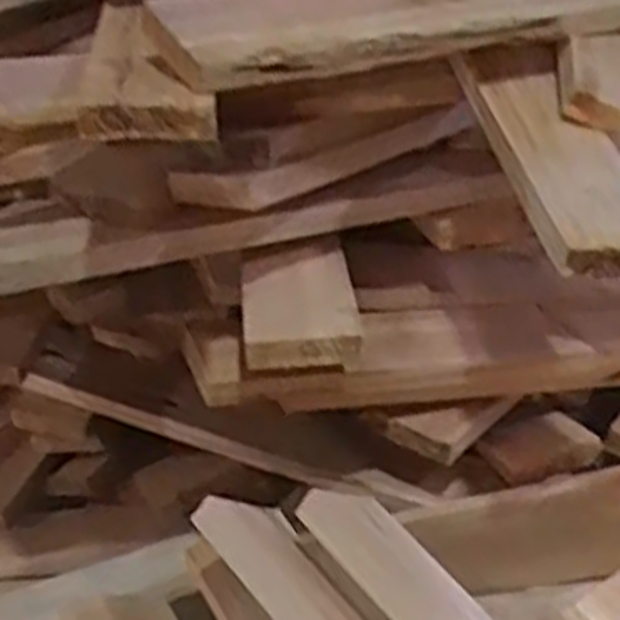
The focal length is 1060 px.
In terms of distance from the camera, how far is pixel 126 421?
2.944ft

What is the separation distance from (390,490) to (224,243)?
0.24 metres

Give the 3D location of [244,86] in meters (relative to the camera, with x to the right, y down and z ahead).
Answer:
(-0.034, -0.117, 0.570)

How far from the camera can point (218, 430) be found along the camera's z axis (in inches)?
35.48

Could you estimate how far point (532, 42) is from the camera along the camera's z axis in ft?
2.19

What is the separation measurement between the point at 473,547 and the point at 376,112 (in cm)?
29.9

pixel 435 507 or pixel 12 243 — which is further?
pixel 435 507

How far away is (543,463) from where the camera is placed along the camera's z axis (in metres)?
0.76

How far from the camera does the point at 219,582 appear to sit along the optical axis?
656 mm

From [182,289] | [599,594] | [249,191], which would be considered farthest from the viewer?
[182,289]

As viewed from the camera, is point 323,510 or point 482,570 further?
point 482,570

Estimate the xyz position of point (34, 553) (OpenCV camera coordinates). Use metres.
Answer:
(-0.228, 0.202, 0.877)

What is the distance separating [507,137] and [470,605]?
27.5 centimetres

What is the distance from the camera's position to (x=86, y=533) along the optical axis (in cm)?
87.0

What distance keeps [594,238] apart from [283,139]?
20.1 cm

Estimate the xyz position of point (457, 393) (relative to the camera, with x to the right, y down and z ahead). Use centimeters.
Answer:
(10.5, 5.9, 75.1)

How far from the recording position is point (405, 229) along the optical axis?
2.668 ft

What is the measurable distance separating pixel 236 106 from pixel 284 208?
0.312 ft

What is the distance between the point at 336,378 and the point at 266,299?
0.289ft

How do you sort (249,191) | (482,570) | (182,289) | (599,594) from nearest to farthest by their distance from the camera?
(599,594) → (249,191) → (482,570) → (182,289)

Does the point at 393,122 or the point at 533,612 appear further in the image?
the point at 393,122

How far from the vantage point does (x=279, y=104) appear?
62.3cm

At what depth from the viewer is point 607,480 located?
692 mm
